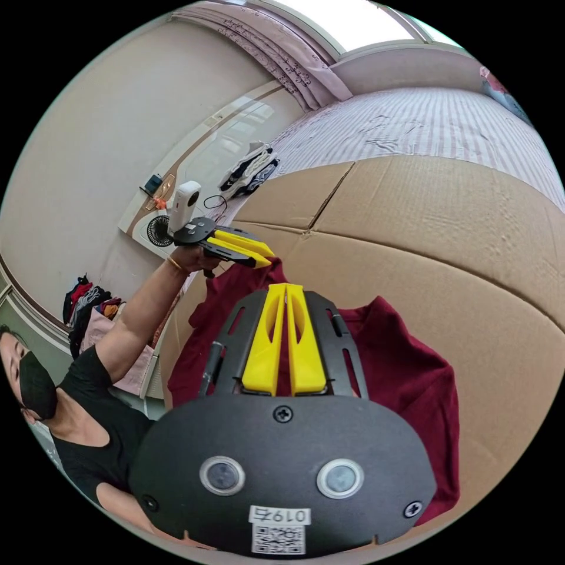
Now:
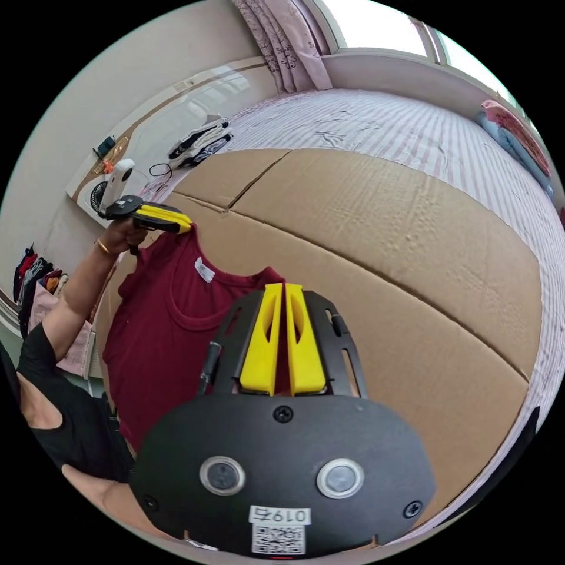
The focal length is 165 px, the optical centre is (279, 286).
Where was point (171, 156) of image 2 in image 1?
[223, 188]
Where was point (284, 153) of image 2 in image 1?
[349, 166]
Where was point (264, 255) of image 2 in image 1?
[373, 274]
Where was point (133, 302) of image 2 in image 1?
[207, 333]
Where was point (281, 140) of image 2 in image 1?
[334, 155]
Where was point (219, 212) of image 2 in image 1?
[300, 234]
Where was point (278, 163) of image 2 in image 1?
[346, 177]
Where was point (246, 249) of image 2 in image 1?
[348, 270]
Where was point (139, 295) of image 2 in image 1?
[214, 325]
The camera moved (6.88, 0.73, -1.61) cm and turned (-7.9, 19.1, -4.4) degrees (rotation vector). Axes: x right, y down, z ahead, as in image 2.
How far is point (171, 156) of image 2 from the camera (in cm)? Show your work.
In image 1: (223, 188)
Lens distortion: too large to triangulate
Depth by eye: about 59.6 cm
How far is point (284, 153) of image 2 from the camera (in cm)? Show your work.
In image 1: (349, 166)
Lens distortion: too large to triangulate
Depth by eye: about 31.8 cm
